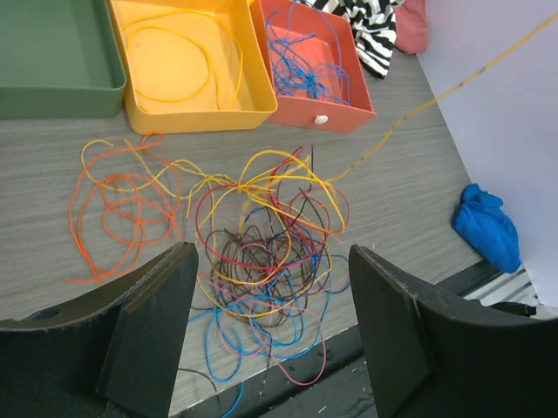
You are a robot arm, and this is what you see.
In the comparison between the surface at (153,331) and the surface at (25,72), the closer to the camera is the surface at (153,331).
In this photo, of the surface at (191,88) and the surface at (515,206), the more distant one is the surface at (515,206).
The camera sees the surface at (332,91) at a depth of 61.0 cm.
The surface at (500,45) has a depth from the camera of 69.7 cm.
The depth of the surface at (225,355) is 38.6 cm.
Between the surface at (500,45) and the surface at (191,88), the distance is 64.2 cm.
